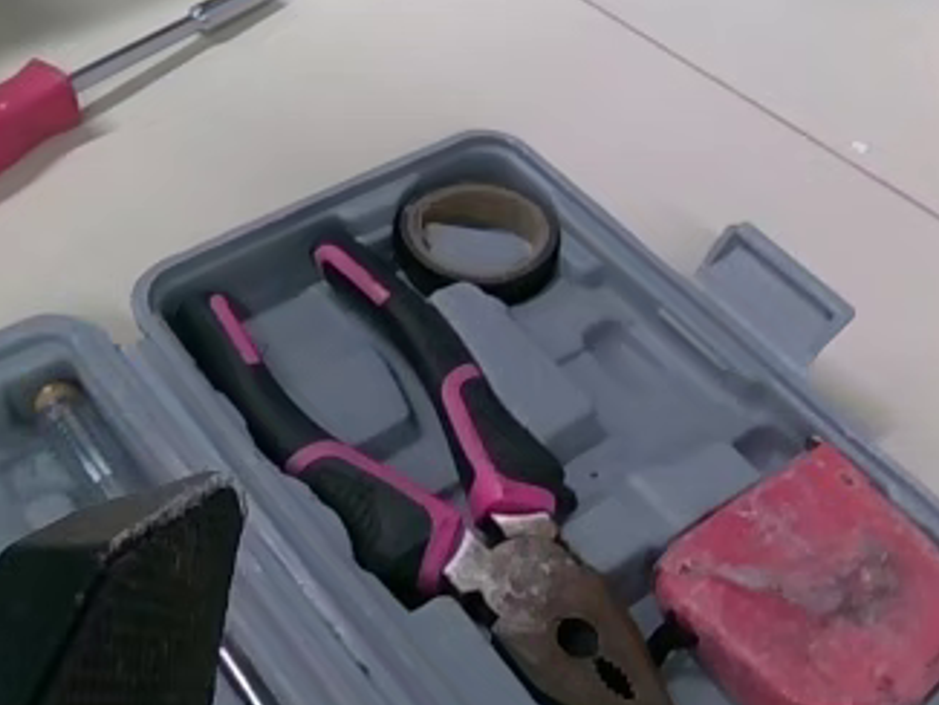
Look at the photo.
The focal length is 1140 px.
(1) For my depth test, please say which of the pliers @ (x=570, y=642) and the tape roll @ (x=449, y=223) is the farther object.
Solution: the tape roll
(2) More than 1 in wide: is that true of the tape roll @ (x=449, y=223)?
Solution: yes
